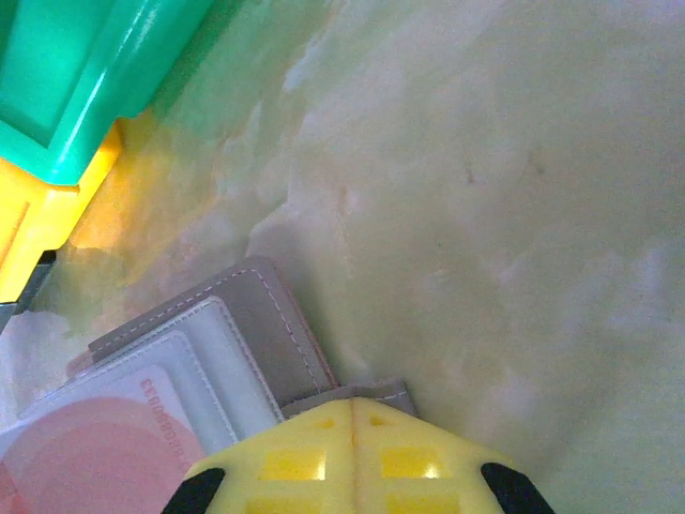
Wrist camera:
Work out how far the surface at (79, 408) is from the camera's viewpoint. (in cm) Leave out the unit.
10.6
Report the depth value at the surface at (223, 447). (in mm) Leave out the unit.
96
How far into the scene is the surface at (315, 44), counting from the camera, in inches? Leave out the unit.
3.9
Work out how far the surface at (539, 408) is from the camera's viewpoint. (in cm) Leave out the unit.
7.1
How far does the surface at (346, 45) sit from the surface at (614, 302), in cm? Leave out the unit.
7.4
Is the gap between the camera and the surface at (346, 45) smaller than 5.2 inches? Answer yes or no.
yes
